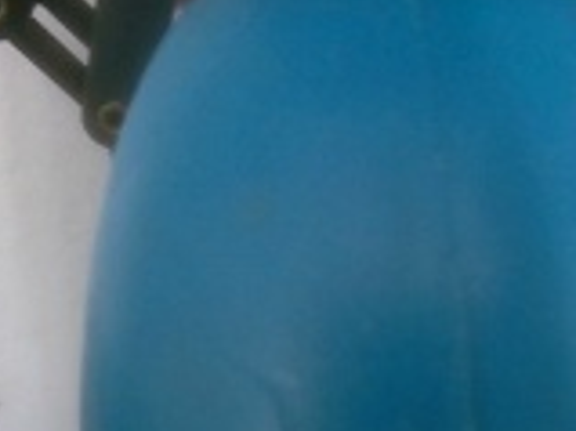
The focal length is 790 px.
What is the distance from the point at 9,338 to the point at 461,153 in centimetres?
22.1

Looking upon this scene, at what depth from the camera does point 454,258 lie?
73mm

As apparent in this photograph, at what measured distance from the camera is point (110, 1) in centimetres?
11.3

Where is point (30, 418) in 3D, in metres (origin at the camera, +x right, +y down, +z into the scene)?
(-0.090, 0.071, 0.269)

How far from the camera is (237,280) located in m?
0.074

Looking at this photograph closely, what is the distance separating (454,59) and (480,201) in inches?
0.63

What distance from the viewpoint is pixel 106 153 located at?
24.8cm

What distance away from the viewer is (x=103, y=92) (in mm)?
117

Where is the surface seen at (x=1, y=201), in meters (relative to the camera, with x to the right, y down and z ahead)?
(-0.091, -0.004, 0.251)

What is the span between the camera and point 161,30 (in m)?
0.115

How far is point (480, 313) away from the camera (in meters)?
0.072

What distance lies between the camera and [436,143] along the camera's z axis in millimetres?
77

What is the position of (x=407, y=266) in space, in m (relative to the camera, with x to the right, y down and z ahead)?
(0.011, 0.005, 0.073)

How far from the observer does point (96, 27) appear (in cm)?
11.4
